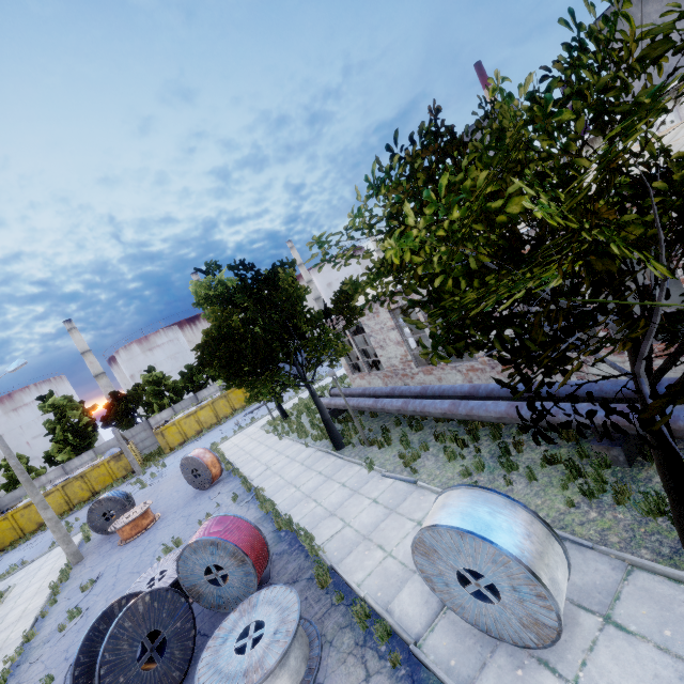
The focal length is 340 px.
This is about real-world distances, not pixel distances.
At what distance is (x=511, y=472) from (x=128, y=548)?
16868 mm

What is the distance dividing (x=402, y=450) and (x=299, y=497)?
4095 millimetres

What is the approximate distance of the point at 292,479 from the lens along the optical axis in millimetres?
14180

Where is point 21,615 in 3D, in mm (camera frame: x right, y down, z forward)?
(-13476, 11496, 14398)

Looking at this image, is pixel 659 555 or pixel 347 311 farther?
pixel 347 311

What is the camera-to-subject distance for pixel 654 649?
167 inches

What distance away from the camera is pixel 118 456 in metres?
32.3

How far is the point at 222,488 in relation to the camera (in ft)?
56.1

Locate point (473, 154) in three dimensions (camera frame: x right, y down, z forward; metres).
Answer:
(1.12, -1.59, 2.90)

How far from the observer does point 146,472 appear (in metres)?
29.8

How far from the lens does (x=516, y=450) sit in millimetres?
8844

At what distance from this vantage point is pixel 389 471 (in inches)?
437

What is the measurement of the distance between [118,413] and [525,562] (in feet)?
158

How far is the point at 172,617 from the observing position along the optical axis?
295 inches

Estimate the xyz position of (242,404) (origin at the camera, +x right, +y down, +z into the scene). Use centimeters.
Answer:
(-1114, 697, 3812)

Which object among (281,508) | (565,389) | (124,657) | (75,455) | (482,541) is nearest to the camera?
(482,541)

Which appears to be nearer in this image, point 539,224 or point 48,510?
point 539,224

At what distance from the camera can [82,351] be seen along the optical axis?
62.8 m

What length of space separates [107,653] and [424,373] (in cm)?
1347

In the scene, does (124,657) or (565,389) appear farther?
(565,389)

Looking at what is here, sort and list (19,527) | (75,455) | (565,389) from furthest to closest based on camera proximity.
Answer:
(75,455) > (19,527) > (565,389)

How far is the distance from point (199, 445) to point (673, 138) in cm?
3392

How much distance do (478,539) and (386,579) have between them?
364 centimetres
